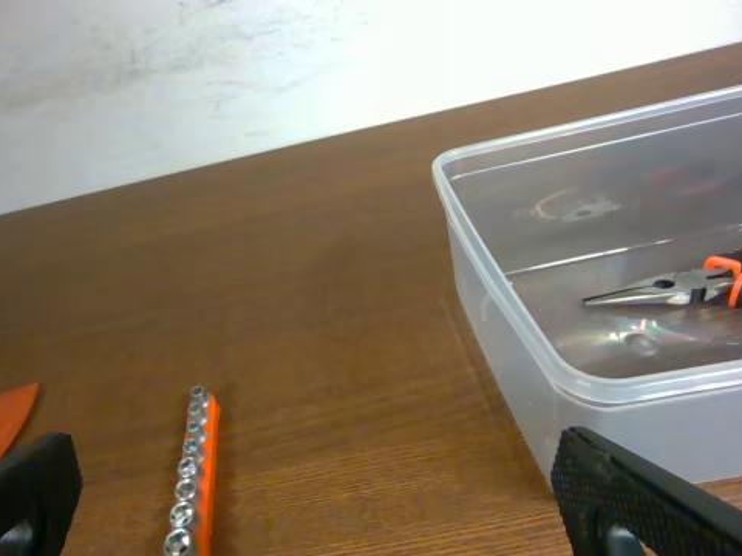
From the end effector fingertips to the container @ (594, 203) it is 11.6 inches.
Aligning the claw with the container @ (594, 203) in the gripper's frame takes 6.9 inches right and 1.0 inches down.
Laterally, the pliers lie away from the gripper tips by 9.4 inches right.
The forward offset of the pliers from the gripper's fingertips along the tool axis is 7.6 inches.
